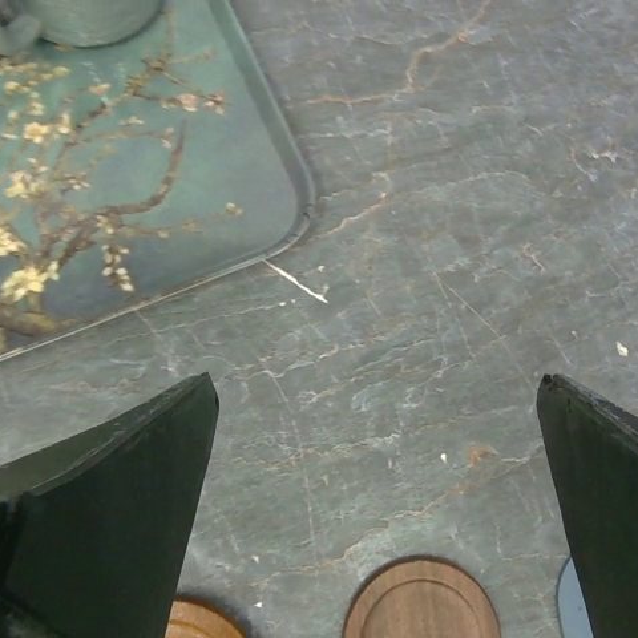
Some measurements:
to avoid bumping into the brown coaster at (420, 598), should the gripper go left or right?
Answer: left
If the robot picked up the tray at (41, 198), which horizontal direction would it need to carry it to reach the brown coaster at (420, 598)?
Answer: right
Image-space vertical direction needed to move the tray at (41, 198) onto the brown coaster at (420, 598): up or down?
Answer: down
